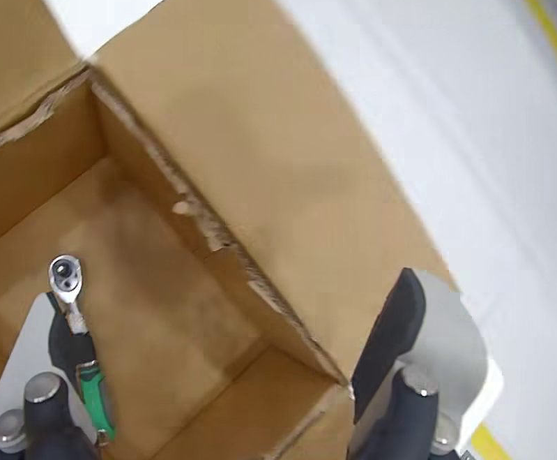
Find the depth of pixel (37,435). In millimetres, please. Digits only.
62
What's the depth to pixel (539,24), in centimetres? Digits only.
168.4
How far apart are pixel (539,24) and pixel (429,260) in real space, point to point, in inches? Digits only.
80.9
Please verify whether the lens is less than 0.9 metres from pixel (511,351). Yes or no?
no
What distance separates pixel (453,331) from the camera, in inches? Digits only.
3.3
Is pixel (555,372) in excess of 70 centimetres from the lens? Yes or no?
yes
